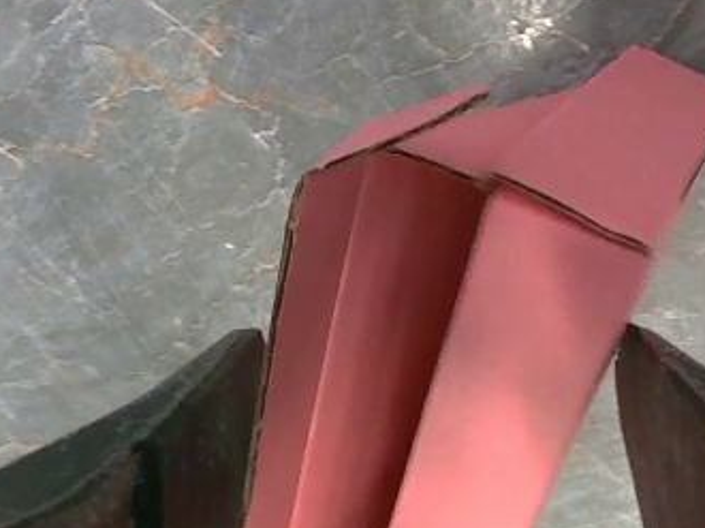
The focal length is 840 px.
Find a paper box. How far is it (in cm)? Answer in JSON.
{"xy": [434, 285], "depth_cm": 17.3}
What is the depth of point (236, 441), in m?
0.130
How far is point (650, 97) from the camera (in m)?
0.158
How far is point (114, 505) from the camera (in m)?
0.083
